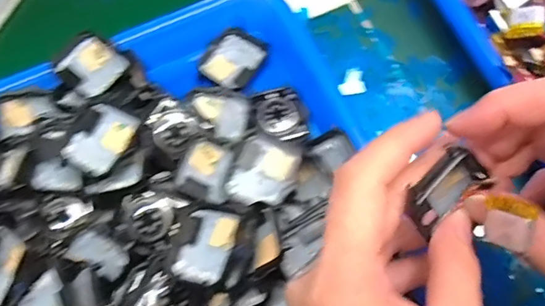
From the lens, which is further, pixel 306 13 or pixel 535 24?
pixel 306 13

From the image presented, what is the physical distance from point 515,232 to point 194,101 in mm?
204

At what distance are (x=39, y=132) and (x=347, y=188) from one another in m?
0.205

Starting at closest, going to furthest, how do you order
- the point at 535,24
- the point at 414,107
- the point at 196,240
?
1. the point at 196,240
2. the point at 535,24
3. the point at 414,107

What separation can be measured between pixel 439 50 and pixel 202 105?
17.0 cm

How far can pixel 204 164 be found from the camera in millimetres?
283

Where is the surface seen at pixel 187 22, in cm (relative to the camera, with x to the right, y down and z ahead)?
(-5.8, -8.9, 33.2)

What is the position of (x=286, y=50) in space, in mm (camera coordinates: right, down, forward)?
(9, -69, 327)

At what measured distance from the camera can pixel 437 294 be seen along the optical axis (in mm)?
183

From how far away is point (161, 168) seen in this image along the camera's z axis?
0.939 feet

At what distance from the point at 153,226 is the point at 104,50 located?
4.70 inches

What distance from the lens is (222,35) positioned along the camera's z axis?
0.337 meters

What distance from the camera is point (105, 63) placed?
0.304m

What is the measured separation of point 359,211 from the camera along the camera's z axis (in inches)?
6.44

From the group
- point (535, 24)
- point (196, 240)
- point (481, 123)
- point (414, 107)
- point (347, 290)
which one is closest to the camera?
point (347, 290)

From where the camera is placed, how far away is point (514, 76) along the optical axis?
0.287 metres

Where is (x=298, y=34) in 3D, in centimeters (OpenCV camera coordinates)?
(1.7, -7.8, 32.0)

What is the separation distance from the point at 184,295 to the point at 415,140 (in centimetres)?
14.5

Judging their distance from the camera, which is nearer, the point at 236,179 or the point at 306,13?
the point at 236,179

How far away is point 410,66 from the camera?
0.338 meters

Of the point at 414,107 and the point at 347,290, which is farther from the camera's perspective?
the point at 414,107

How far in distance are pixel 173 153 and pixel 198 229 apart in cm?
5.1

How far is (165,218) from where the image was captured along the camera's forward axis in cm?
26.7
